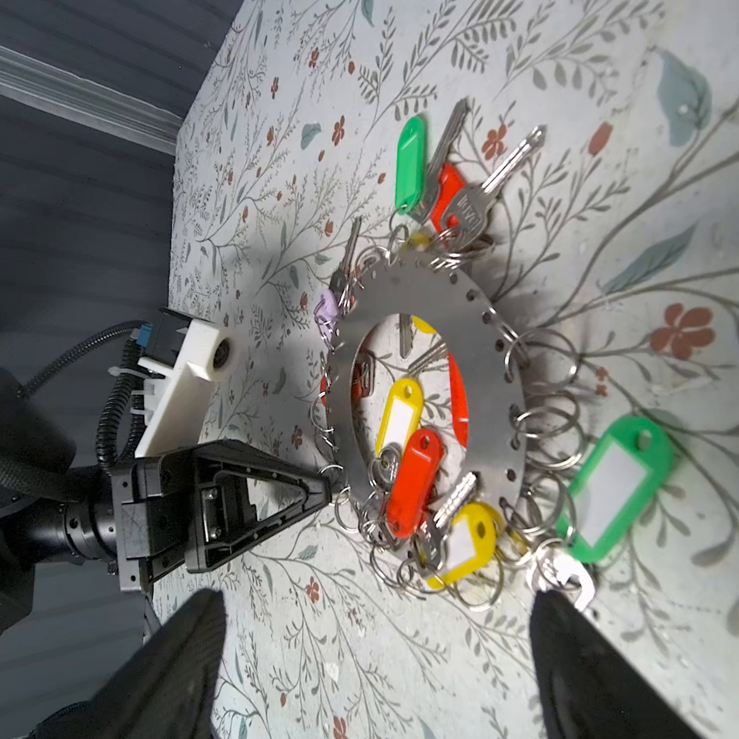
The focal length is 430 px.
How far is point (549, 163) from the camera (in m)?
0.161
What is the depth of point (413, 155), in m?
0.214
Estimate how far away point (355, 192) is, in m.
0.267
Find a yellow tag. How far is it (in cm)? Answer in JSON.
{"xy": [406, 398], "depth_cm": 21.5}
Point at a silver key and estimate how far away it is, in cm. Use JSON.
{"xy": [422, 209], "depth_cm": 21.1}
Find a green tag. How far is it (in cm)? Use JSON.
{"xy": [624, 472], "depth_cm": 12.8}
